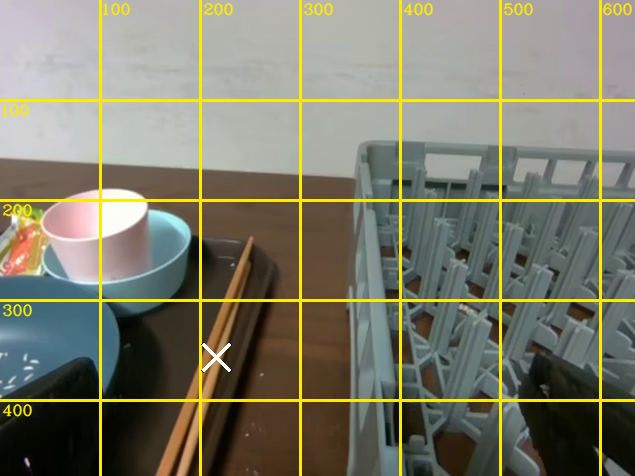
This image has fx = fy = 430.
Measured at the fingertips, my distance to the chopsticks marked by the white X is 0.229m.
